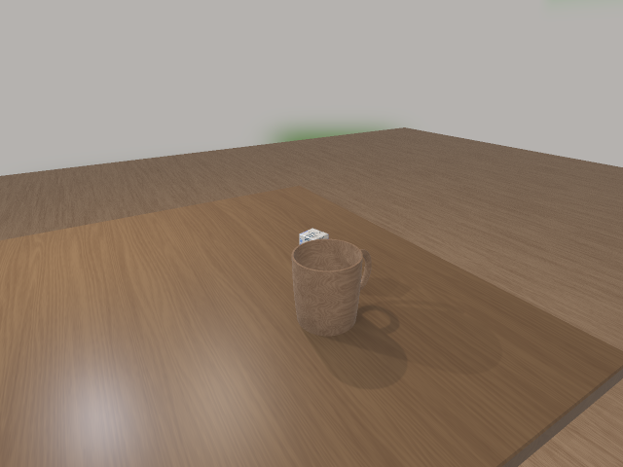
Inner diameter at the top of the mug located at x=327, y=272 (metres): 0.089 m
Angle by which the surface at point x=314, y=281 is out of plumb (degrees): 1 degree
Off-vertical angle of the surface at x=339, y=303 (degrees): 3 degrees
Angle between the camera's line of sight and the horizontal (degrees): 24 degrees
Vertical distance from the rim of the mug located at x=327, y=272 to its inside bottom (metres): 0.098 m
